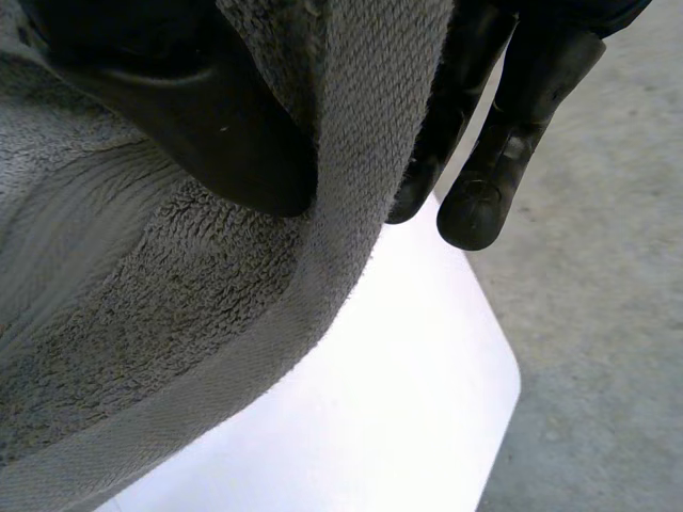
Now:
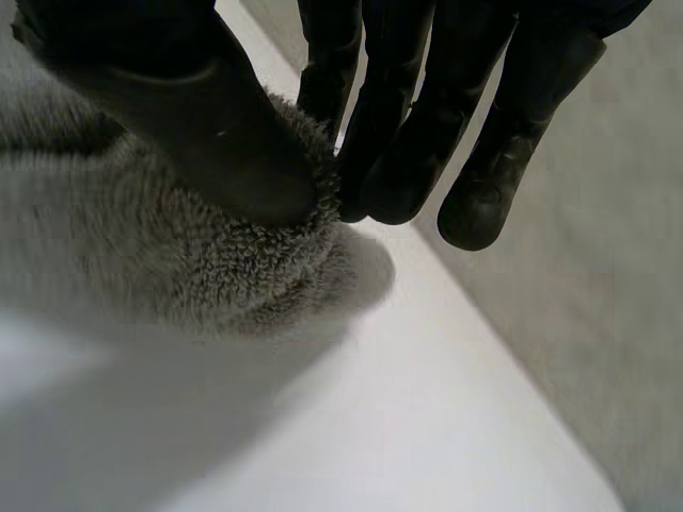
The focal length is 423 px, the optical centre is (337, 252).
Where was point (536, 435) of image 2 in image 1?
[453, 310]
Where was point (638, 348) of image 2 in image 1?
[570, 251]
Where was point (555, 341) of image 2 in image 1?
[500, 236]
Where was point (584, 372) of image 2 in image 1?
[519, 267]
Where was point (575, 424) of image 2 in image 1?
[502, 309]
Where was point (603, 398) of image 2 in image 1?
[530, 291]
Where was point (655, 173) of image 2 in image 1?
[631, 80]
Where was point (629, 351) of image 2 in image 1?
[561, 253]
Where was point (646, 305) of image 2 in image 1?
[587, 213]
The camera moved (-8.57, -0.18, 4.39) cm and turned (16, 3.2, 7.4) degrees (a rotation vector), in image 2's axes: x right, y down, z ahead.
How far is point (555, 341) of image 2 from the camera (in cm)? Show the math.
Match in image 1: (500, 236)
Lens distortion: small
With the camera's turn undone = (500, 236) rotated by (-16, -3.2, -7.4) degrees = (481, 335)
Parallax in x = 481 - 555 = -74 px
Pixels from centre = 481 - 337 = 144 px
Depth = (focal length * move right - pixels from centre * move ahead) / parallax = (423 * (-8.57) - 144 * 4.39) / (-74) = (-3625.11 - 632.16) / (-74) = -4257.27 / (-74) = 57.5 cm
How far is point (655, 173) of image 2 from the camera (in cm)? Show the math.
Match in image 1: (631, 80)
Lens distortion: small
With the camera's turn undone = (631, 80) rotated by (-16, -3.2, -7.4) degrees = (562, 179)
Parallax in x = 562 - 655 = -93 px
Pixels from centre = 562 - 337 = 225 px
Depth = (focal length * move right - pixels from centre * move ahead) / parallax = (423 * (-8.57) - 225 * 4.39) / (-93) = (-3625.11 - 987.75) / (-93) = -4612.86 / (-93) = 49.6 cm
